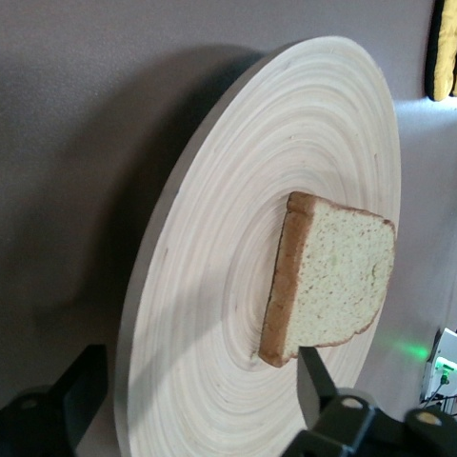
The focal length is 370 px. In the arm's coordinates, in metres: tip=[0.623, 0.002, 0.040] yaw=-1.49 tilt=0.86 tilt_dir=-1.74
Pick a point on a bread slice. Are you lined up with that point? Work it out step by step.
Bread slice: pixel (337, 248)
Going straight down, the gripper lands at: (181, 360)
Offset right in the picture ≈ 0.143 m
Offset up in the picture ≈ 0.020 m
Picture right, in the arm's axes = (cos(yaw), sin(yaw)) = (cos(-1.49), sin(-1.49)) = (0.081, -0.997)
Picture up, in the arm's axes = (-sin(yaw), cos(yaw)) = (0.997, 0.081)
Move = offset right * picture right + offset up * picture up = 0.143 * (0.081, -0.997) + 0.020 * (0.997, 0.081) = (0.032, -0.141) m
New position = tip + move = (0.623, 0.002) + (0.032, -0.141) = (0.655, -0.139) m
Length of the move = sqrt(0.032^2 + (-0.141)^2) = 0.145 m
Lined up (within 0.02 m)? 0.145 >= 0.02, so no
